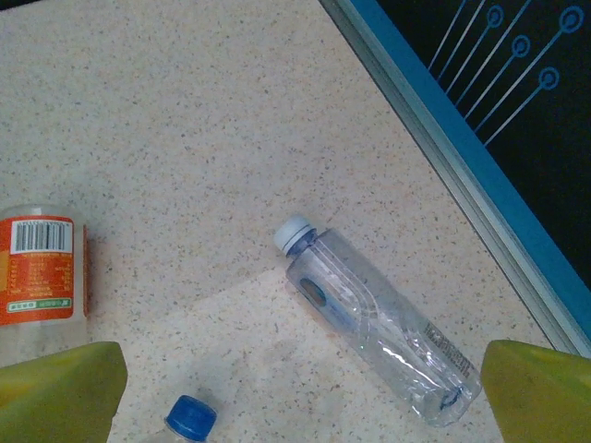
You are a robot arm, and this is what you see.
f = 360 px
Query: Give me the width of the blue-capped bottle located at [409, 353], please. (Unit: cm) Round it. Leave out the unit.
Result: 5
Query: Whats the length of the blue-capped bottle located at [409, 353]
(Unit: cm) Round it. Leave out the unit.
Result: 18
